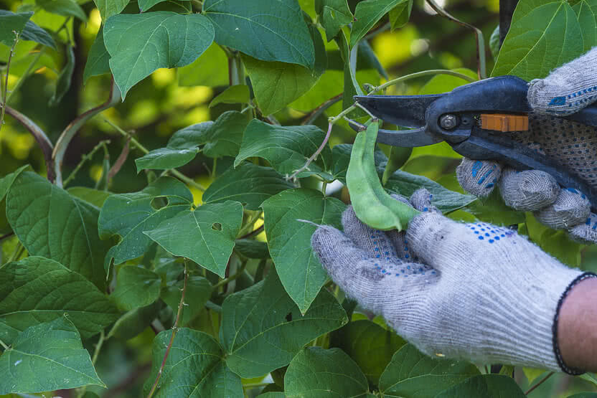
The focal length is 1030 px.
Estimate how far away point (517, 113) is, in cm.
72.3
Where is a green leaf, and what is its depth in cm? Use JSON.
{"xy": [273, 326], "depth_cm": 74.8}
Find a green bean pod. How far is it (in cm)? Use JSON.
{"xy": [372, 187], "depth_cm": 69.2}
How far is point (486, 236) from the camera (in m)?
0.65
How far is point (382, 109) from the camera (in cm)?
71.8
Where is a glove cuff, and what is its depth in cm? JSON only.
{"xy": [556, 325], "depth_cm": 60.8}
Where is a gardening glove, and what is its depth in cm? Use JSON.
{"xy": [453, 286], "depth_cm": 63.4}
